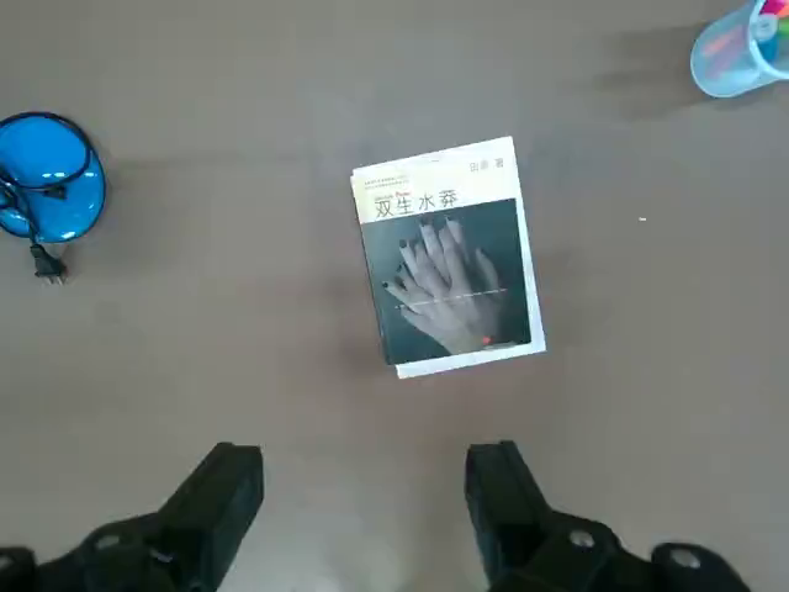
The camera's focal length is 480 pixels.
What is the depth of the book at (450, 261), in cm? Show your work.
Real size ≈ 23.6 cm
Opposite edges: (430, 152), (470, 365)
Size in the image = √((470 - 430)² + (365 - 152)²) = 217 px
Depth = focal length × real size / size in the image = 480 × 23.6 / 217 = 52.2 cm
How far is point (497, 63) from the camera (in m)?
0.520
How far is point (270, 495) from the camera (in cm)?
63.0
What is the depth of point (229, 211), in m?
0.552
